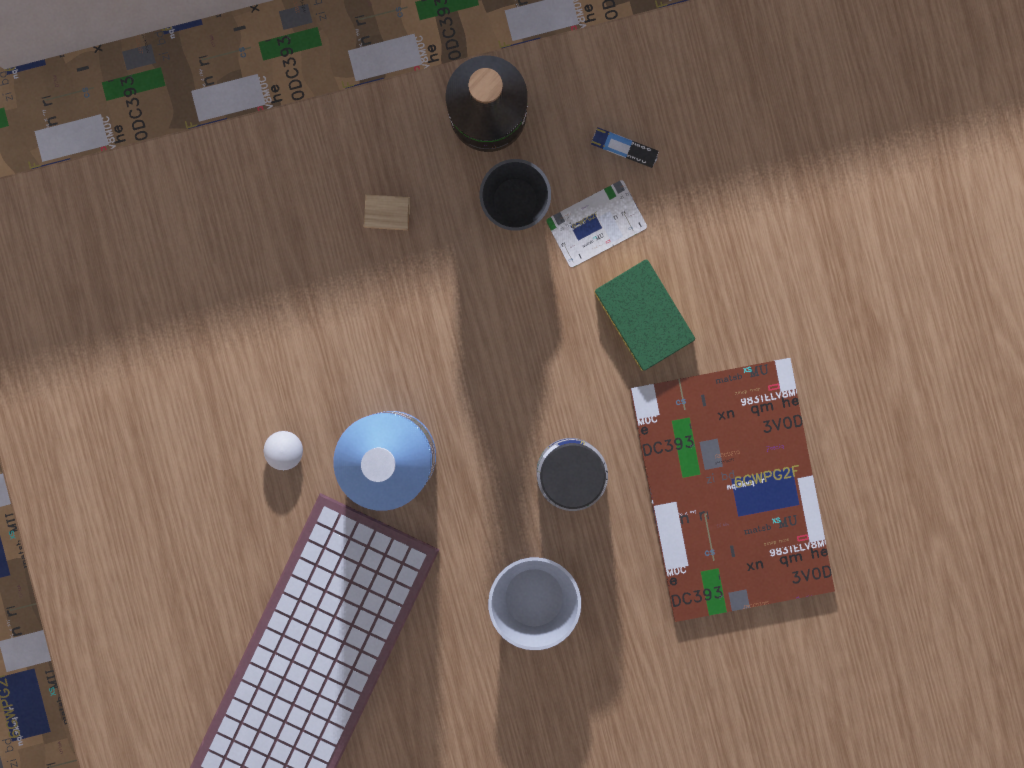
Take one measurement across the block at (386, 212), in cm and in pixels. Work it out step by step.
Actual size ≈ 4.2 cm
Opposite edges: (365, 211), (408, 213)
Apparent size = √((408 - 365)² + (213 - 211)²) = 43 px
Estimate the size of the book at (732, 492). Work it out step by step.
Actual size ≈ 23.4 cm
Opposite edges: (710, 373), (754, 606)
Apparent size = √((754 - 710)² + (606 - 373)²) = 237 px
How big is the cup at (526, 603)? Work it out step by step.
Actual size ≈ 8.9 cm
Opposite edges: (488, 603), (580, 603)
Apparent size = 580 - 488 = 92 px
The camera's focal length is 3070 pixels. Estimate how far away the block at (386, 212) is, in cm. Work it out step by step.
Distance = focal length × actual size / apparent size = 3070 × 4.2 / 43 = 299.9 cm
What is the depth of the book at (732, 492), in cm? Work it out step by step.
Distance = focal length × actual size / apparent size = 3070 × 23.4 / 237 = 303.1 cm
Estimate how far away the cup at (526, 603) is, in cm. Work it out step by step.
Distance = focal length × actual size / apparent size = 3070 × 8.9 / 92 = 297.0 cm
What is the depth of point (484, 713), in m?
3.027
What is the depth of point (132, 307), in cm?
302.6
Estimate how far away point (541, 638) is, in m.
2.974
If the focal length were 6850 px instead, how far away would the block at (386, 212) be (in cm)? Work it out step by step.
Distance = focal length × actual size / apparent size = 6850 × 4.2 / 43 = 669.1 cm
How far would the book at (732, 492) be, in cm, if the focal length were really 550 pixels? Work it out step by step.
Distance = focal length × actual size / apparent size = 550 × 23.4 / 237 = 54.3 cm
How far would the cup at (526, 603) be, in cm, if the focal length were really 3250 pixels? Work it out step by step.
Distance = focal length × actual size / apparent size = 3250 × 8.9 / 92 = 314.4 cm
